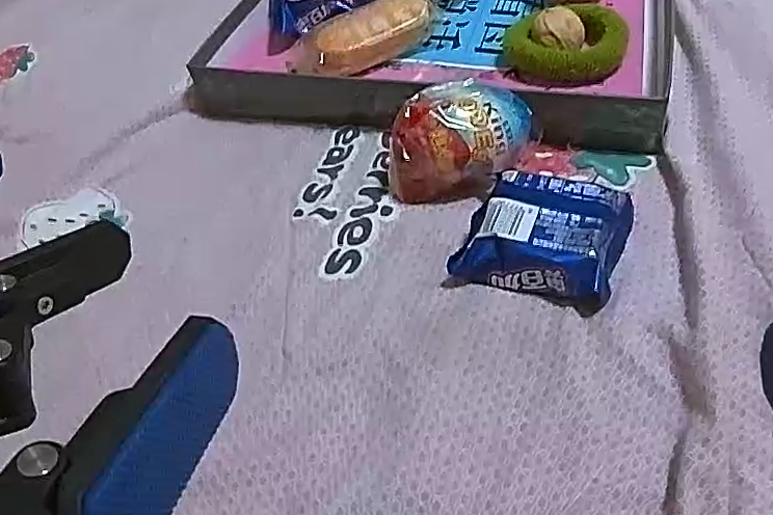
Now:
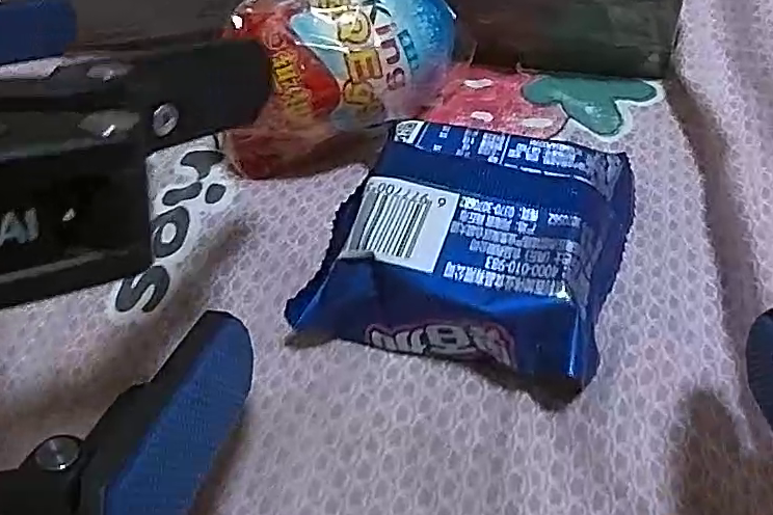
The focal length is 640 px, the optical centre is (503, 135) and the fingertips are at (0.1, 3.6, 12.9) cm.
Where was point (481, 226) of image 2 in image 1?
[550, 222]
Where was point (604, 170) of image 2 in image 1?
[616, 199]
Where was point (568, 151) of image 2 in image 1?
[596, 188]
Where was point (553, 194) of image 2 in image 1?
[587, 208]
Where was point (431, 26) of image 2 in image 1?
[519, 119]
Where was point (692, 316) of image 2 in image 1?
[663, 275]
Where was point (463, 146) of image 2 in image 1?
[540, 185]
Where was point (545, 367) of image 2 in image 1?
[583, 288]
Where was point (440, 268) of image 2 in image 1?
[530, 240]
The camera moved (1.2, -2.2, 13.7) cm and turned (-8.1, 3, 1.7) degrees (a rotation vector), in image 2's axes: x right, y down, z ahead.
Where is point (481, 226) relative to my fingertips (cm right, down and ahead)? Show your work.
Match in image 1: (550, 222)
Lens distortion: small
With the camera's turn undone = (550, 222) rotated by (8.1, -3, -1.7) degrees = (517, 130)
Shift in y = 130 - 226 = -96 px
Pixels from centre = 130 - 135 = -5 px
Depth = (focal length · move down - pixels from centre · move ahead) / shift = (640 · (-2.2) - (-5) · 13.7) / (-96) = (-1408 - (-68.5)) / (-96) = -1339.5 / (-96) = 14.0 cm
Right of the camera = (x - centre x) · depth / focal length = (481 - 503) · 14.0 / 640 = -0.5 cm
Down from the camera = (y - centre y) · depth / focal length = (226 - 135) · 14.0 / 640 = 2.0 cm
Offset = (right, down, depth) - fingertips = (-0.5, 2.0, 14.0) - (0.1, 3.6, 12.9) = (-0.6, -1.6, 1.1) cm
Would closing now pinch that exact spot? maybe
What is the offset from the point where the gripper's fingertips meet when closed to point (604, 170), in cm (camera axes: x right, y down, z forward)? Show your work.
Match in image 1: (616, 199)
Lens distortion: small
With the camera's turn undone = (616, 199) rotated by (8.1, -3, -1.7) degrees = (582, 105)
Shift in y = 105 - 170 = -65 px
Pixels from centre = 105 - 135 = -30 px
Depth = (focal length · move down - pixels from centre · move ahead) / shift = (640 · (-2.2) - (-30) · 13.7) / (-65) = (-1408 - (-411)) / (-65) = -997 / (-65) = 15.3 cm
Right of the camera = (x - centre x) · depth / focal length = (604 - 503) · 15.3 / 640 = 2.4 cm
Down from the camera = (y - centre y) · depth / focal length = (170 - 135) · 15.3 / 640 = 0.8 cm
Offset = (right, down, depth) - fingertips = (2.4, 0.8, 15.3) - (0.1, 3.6, 12.9) = (2.3, -2.8, 2.4) cm
Would closing now pinch that exact spot? no
